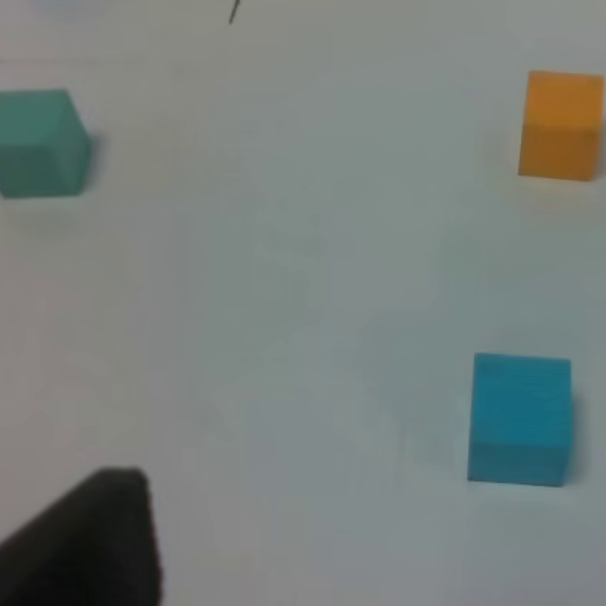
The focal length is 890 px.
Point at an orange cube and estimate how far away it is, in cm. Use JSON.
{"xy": [562, 125], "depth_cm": 46.2}
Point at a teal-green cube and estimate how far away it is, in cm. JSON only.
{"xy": [34, 142], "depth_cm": 45.8}
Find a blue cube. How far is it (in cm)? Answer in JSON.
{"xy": [518, 419], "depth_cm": 36.1}
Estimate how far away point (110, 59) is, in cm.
56.2
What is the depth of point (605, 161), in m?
0.502
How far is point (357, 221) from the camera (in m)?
0.477
